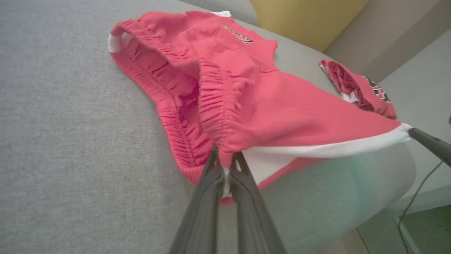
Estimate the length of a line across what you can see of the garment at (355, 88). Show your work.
True size: about 18.2 cm
Edge pixels: (322, 70), (394, 110)
Size in the image = sqrt((394 - 322)^2 + (110 - 70)^2) = 82 px
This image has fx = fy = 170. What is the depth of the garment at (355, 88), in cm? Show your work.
Depth = focal length * true size / size in the image = 170 * 18.2 / 82 = 37.7 cm
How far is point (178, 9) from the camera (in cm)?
30.5
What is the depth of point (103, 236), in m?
0.12
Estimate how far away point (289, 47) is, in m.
0.42
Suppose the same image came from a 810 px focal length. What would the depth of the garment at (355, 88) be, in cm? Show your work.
Depth = focal length * true size / size in the image = 810 * 18.2 / 82 = 179.8 cm
